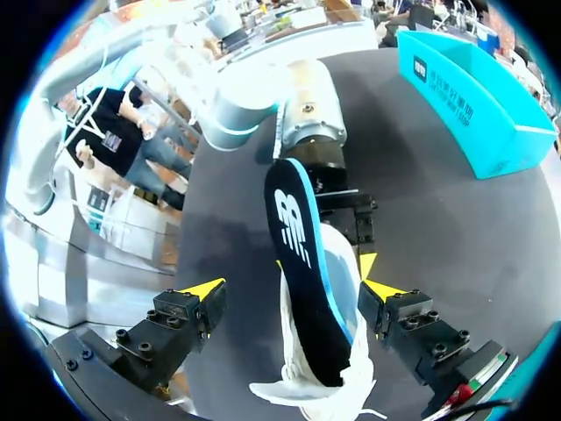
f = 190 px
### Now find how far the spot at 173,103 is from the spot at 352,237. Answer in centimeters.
201.6 centimeters

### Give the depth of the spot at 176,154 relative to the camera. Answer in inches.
43.0 inches

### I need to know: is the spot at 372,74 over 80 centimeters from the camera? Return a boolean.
false

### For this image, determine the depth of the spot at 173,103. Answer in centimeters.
129.4 centimeters

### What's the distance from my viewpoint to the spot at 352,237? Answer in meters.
0.251 meters

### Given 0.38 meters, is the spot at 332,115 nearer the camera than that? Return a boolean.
true

